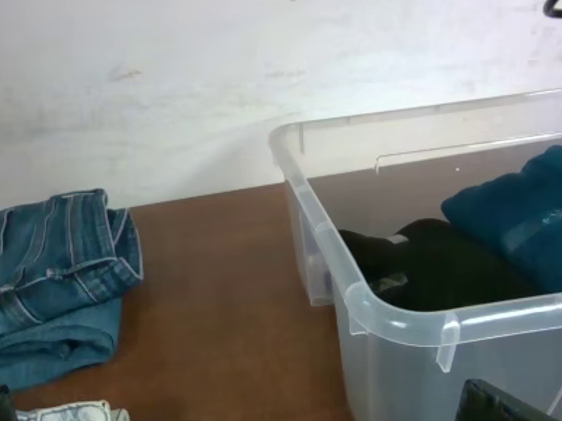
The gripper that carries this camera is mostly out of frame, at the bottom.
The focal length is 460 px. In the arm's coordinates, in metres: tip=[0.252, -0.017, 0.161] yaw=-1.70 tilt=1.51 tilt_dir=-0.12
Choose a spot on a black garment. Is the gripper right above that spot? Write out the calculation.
Black garment: pixel (429, 270)
Spot straight below the gripper: below the image
Offset right in the image: about 0.118 m
Offset up in the image: about 0.198 m
Image right, in the arm's axes = (cos(yaw), sin(yaw)) = (cos(-1.70), sin(-1.70)) = (-0.129, -0.992)
Image up, in the arm's axes = (-sin(yaw), cos(yaw)) = (0.992, -0.129)
Move = offset right * image right + offset up * image up = 0.118 * (-0.129, -0.992) + 0.198 * (0.992, -0.129) = (0.181, -0.143) m
Target = tip + move = (0.252, -0.017) + (0.181, -0.143) = (0.433, -0.160) m
Distance to move = sqrt(0.181^2 + (-0.143)^2) = 0.231 m
Lined up (within 0.02 m)? 0.231 >= 0.02, so no
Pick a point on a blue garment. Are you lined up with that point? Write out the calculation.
Blue garment: pixel (4, 319)
Spot straight below the gripper: below the image
Offset right in the image: about -0.193 m
Offset up in the image: about 0.202 m
Image right, in the arm's axes = (cos(yaw), sin(yaw)) = (cos(-1.70), sin(-1.70)) = (-0.129, -0.992)
Image up, in the arm's axes = (-sin(yaw), cos(yaw)) = (0.992, -0.129)
Move = offset right * image right + offset up * image up = -0.193 * (-0.129, -0.992) + 0.202 * (0.992, -0.129) = (0.225, 0.165) m
Target = tip + move = (0.252, -0.017) + (0.225, 0.165) = (0.477, 0.148) m
Distance to move = sqrt(0.225^2 + 0.165^2) = 0.279 m
Lined up (within 0.02 m)? 0.279 >= 0.02, so no
